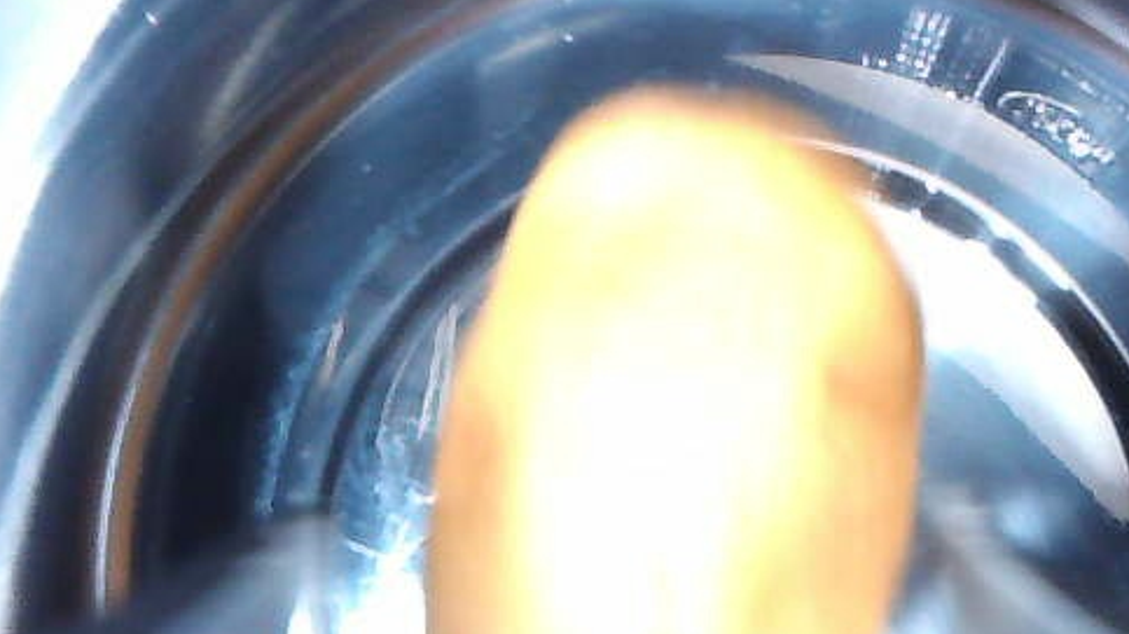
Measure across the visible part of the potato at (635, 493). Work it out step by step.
Physical size ≈ 4.5 cm
Edges: (435, 479), (915, 513)
Size in pixels = sqrt((915 - 435)^2 + (513 - 479)^2) = 481 px
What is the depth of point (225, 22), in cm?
12.3
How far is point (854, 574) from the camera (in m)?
0.09
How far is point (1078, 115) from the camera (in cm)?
15.2
